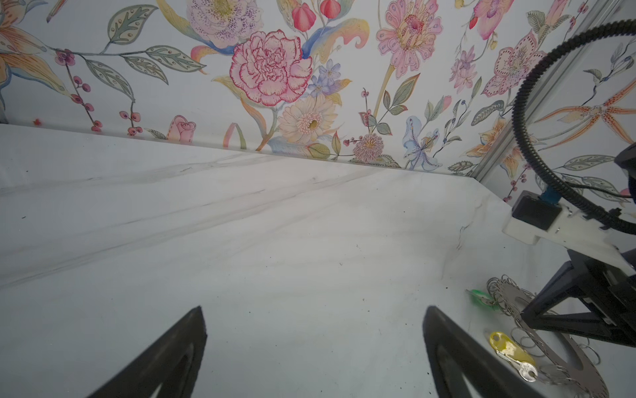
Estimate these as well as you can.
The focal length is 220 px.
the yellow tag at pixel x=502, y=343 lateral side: Right.
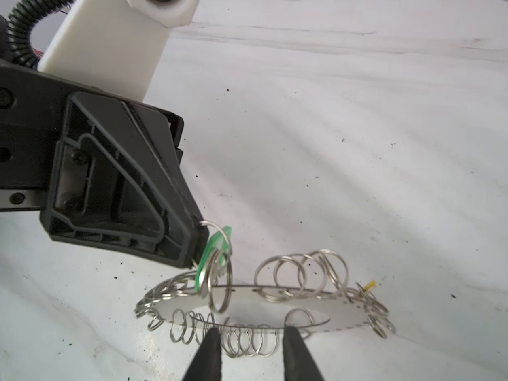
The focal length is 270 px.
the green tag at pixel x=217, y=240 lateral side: Left.
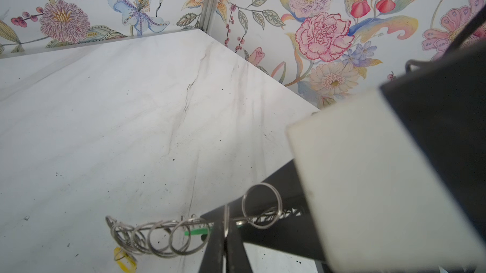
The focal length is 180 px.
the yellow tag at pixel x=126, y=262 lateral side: Left.
